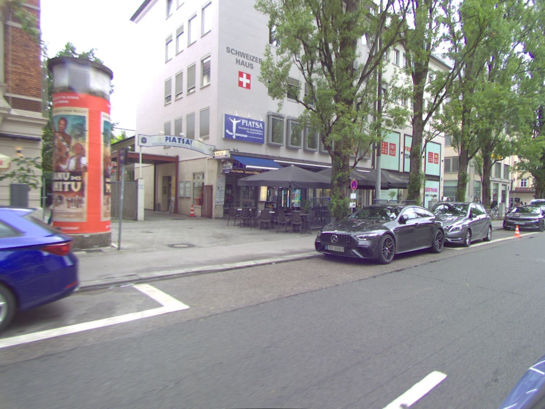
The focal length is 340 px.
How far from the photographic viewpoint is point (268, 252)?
9.34m

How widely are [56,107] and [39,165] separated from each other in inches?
66.5

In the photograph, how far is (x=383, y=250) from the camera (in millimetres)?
8101

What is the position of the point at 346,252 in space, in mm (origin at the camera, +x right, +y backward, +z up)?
(1813, -8324, -1120)

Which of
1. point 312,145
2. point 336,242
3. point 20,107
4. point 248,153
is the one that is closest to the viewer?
point 336,242

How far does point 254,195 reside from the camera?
852 inches

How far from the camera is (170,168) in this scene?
24167mm

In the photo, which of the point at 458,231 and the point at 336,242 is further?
the point at 458,231

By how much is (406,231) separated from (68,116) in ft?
29.9

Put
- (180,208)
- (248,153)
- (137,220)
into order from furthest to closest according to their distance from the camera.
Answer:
(180,208)
(248,153)
(137,220)

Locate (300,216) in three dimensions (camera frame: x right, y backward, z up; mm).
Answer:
(1109, -13413, -453)

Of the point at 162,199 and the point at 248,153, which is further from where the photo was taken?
the point at 162,199

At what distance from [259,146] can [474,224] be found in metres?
13.0

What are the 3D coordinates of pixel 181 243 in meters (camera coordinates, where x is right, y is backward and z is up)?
(-2.80, -10.32, -1.13)

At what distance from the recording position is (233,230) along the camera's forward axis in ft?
46.1

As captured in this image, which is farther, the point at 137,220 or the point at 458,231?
the point at 137,220

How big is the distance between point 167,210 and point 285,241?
51.0 ft

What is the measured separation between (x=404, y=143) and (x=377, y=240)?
2771 centimetres

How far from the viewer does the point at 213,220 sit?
18375mm

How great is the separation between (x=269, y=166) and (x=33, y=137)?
10644mm

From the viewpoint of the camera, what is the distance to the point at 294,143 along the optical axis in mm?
23840

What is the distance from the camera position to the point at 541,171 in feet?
130

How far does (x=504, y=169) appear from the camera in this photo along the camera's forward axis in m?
53.4
